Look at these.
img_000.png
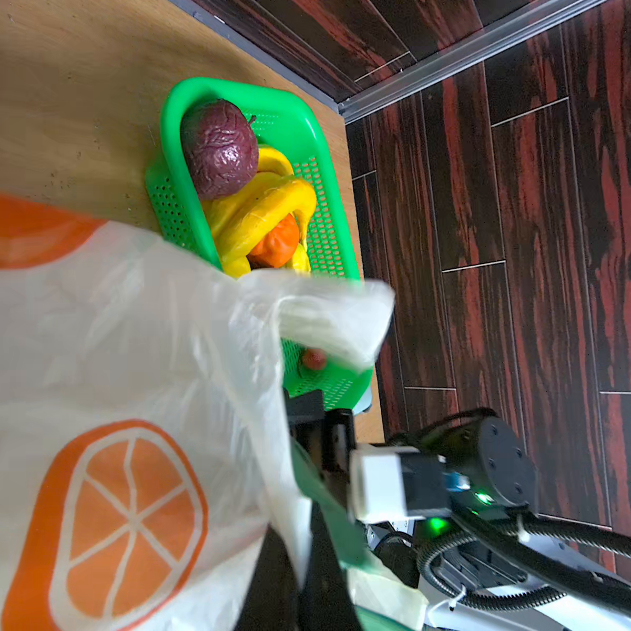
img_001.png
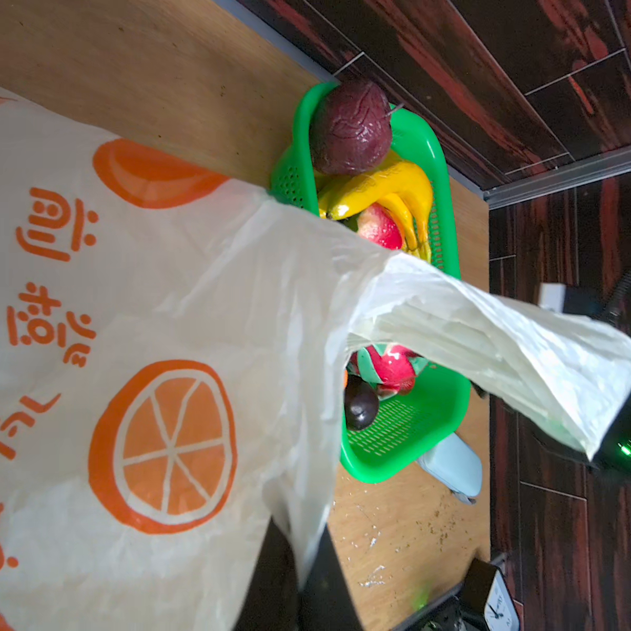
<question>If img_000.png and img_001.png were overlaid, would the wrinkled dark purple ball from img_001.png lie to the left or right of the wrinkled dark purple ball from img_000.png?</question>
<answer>right</answer>
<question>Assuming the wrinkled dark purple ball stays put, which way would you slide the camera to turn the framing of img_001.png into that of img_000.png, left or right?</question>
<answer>right</answer>
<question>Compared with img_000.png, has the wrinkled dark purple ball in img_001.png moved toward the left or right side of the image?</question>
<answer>right</answer>
